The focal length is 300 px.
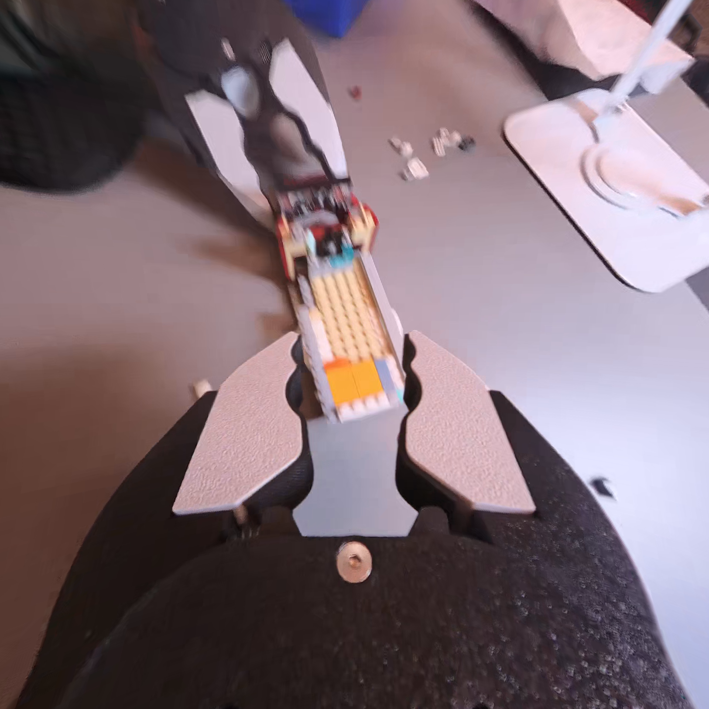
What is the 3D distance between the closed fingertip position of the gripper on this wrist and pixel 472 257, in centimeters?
17.2

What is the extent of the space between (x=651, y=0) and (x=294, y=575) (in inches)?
107.78

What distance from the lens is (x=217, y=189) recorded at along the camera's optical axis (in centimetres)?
25.3

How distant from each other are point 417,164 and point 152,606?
334mm

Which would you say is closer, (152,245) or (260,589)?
(260,589)

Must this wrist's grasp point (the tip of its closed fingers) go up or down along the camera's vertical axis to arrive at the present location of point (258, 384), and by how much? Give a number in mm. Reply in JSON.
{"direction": "down", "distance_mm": 18}

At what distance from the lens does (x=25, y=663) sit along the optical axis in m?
0.153

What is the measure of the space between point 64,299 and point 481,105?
42.5 cm

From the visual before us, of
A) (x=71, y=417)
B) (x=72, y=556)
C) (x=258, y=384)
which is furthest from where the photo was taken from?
(x=71, y=417)

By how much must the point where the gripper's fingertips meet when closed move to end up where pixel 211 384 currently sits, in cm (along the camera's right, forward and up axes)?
(-9.8, 6.0, -2.9)

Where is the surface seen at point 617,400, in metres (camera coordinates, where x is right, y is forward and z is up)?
(0.206, 0.233, -0.036)

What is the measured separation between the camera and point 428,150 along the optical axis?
0.292 metres

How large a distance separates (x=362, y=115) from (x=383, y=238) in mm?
147

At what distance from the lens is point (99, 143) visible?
236 millimetres

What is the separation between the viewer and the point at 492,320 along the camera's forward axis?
0.795 ft

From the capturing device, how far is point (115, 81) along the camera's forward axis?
0.253 m

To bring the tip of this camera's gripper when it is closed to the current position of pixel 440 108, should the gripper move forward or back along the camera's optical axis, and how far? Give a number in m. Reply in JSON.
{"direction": "forward", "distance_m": 0.167}

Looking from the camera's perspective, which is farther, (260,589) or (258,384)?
(258,384)

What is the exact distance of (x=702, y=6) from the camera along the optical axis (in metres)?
1.926

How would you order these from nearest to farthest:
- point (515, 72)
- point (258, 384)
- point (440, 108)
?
point (258, 384) < point (440, 108) < point (515, 72)

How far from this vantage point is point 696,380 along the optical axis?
0.245 meters

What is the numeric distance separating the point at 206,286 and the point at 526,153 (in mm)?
330

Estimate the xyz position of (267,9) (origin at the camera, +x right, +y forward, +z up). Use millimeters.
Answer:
(-54, 184, 213)

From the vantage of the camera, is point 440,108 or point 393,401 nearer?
point 393,401

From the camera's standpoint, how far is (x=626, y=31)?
31.5 centimetres

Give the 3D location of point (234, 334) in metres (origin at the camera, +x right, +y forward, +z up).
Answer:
(-0.087, 0.217, 0.014)

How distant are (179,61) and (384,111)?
197 mm
